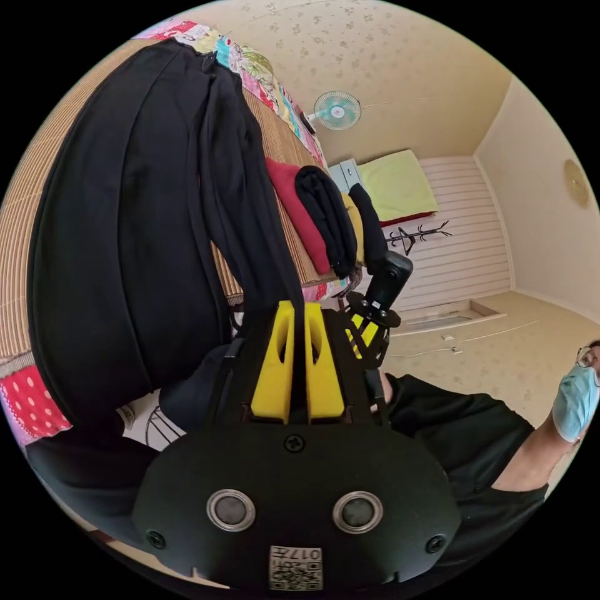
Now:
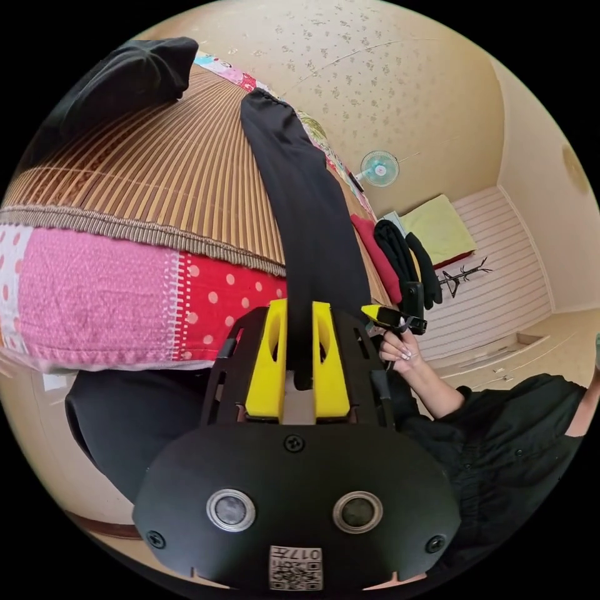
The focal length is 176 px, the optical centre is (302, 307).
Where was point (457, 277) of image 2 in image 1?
[413, 236]
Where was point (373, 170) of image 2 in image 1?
[329, 112]
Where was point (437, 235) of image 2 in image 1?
[397, 190]
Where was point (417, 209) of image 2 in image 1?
[379, 160]
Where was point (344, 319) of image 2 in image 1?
on the gripper
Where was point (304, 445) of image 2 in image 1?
on the gripper
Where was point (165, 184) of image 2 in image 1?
out of view
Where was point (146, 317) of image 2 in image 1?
out of view
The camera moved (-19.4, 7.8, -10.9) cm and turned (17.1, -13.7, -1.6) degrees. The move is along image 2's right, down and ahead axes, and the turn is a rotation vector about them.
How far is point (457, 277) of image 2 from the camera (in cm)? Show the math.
In image 1: (413, 236)
Lens distortion: too large to triangulate
Depth by eye: about 201.6 cm
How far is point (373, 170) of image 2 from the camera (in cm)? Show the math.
In image 1: (329, 112)
Lens distortion: too large to triangulate
Depth by eye: about 141.7 cm
